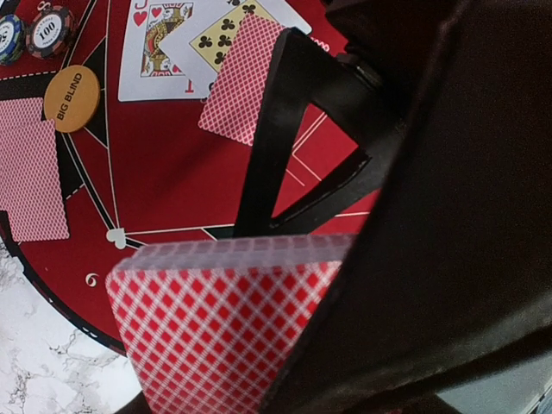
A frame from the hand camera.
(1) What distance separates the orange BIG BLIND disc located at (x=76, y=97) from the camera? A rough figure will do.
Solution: around 16 cm
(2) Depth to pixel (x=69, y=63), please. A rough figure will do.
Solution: around 15 cm
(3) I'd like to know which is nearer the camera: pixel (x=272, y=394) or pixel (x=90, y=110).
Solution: pixel (x=272, y=394)
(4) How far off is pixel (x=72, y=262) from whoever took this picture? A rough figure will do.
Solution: around 18 cm
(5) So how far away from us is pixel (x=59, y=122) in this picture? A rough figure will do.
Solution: around 16 cm
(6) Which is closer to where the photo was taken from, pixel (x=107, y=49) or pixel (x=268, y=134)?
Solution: pixel (x=268, y=134)
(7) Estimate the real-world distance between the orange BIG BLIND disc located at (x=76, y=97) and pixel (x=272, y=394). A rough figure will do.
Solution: around 21 cm
